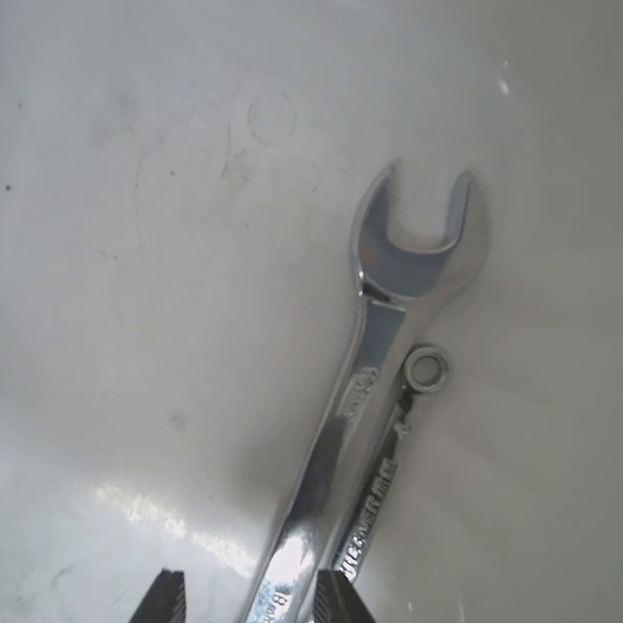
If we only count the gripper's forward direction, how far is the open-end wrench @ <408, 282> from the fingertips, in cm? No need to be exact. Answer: approx. 5 centimetres
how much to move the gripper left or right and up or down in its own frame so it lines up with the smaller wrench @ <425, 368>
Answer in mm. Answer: 47 millimetres right and 27 millimetres up
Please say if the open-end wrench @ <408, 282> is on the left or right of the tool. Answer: right
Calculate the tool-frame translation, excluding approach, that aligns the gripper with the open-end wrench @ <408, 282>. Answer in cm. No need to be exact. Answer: 4 centimetres right and 5 centimetres up
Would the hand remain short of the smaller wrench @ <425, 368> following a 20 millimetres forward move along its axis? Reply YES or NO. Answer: YES
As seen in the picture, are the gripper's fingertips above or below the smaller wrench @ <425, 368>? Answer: below
